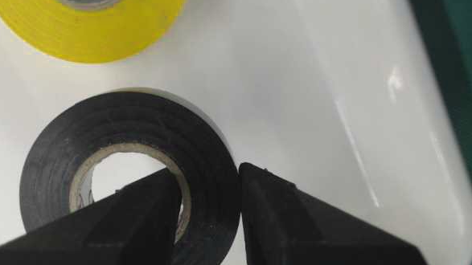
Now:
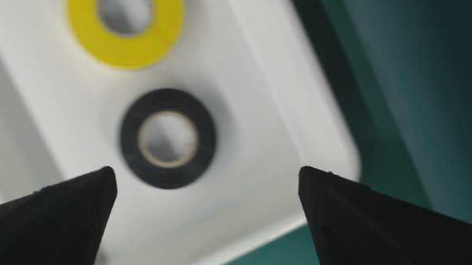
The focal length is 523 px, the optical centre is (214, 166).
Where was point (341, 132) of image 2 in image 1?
[460, 188]
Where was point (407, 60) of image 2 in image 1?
out of view
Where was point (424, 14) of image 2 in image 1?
out of view
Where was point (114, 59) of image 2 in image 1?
[68, 48]
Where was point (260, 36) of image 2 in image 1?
[321, 9]
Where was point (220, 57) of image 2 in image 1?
[251, 42]
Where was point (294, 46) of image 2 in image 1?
[389, 36]
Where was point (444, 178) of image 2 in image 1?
out of view
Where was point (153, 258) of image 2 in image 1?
out of view
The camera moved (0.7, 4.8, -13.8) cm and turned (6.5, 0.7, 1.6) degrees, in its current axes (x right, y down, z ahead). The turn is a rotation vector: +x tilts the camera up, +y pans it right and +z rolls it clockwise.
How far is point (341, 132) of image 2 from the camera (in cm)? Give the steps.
Same point in image 1: (460, 188)
Lens distortion: small
With the camera's turn undone = (460, 188) rotated by (-6.5, -0.7, -1.6) degrees = (456, 241)
Disparity in x = 456 - 341 = 115 px
Pixels from centre = 456 - 214 = 242 px
Depth = (focal length * move right - pixels from centre * move ahead) / disparity = (523 * 0.7 - 242 * (-13.8)) / 115 = (366.1 - (-3339.6)) / 115 = 3705.7 / 115 = 32.2 cm
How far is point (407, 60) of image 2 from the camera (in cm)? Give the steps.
Same point in image 1: out of view, so can't triangulate
Depth by eye: about 35.5 cm
